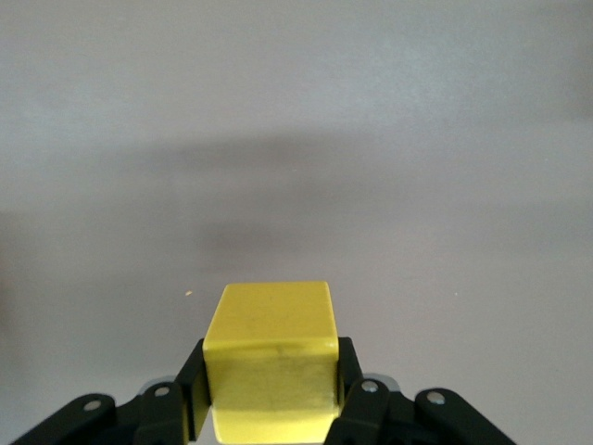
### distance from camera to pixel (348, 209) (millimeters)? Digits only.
389

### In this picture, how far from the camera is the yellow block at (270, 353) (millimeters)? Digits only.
127

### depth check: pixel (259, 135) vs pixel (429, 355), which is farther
pixel (429, 355)

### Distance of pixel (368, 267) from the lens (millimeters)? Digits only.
405

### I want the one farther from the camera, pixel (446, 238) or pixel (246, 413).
pixel (446, 238)

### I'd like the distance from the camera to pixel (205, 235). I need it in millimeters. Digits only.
411

